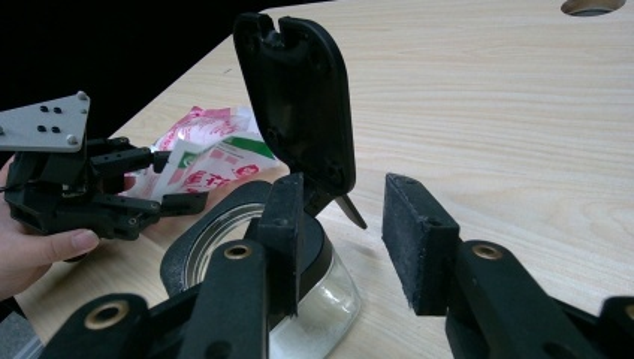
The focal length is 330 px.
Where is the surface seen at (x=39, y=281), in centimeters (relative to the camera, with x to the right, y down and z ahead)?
(-27.7, 10.3, 32.3)

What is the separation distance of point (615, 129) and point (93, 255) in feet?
1.497

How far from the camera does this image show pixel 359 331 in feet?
0.630

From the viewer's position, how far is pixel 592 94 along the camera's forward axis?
250mm

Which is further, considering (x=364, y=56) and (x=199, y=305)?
(x=364, y=56)

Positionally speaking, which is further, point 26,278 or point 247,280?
point 26,278

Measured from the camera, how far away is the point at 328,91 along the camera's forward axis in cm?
11.5

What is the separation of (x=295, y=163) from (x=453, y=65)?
251mm

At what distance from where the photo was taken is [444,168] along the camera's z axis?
0.250m

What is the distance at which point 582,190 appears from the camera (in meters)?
0.203

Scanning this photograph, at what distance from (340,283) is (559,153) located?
17.8 cm

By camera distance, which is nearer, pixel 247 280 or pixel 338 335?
pixel 247 280

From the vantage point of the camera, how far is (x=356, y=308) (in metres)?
0.196

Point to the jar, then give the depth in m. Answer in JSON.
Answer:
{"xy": [314, 314], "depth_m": 0.200}

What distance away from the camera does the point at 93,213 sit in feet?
0.798

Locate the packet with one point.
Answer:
(210, 150)

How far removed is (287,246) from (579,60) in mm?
334

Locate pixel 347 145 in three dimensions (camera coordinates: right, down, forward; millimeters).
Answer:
(12, -13, 124)

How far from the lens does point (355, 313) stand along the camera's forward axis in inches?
7.67
